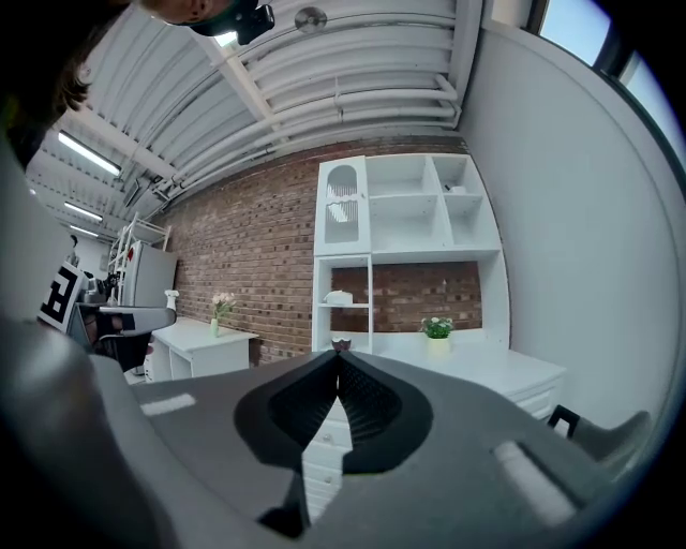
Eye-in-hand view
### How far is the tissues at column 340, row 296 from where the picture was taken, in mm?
Roughly 761 mm.

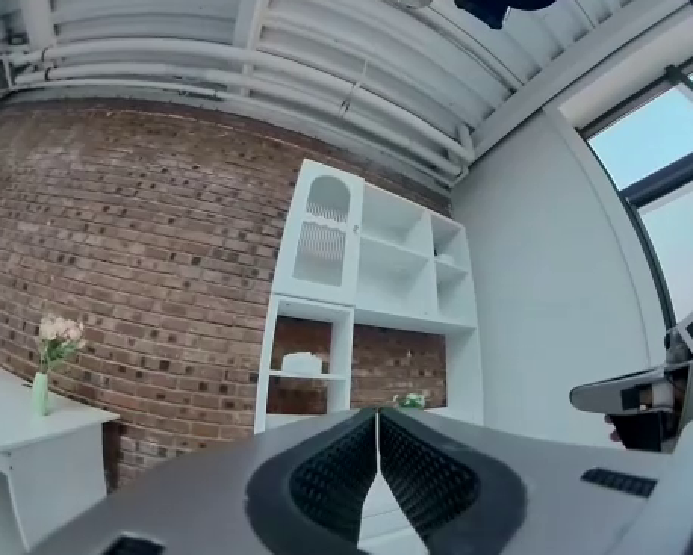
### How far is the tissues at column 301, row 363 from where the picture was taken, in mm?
Roughly 682 mm.

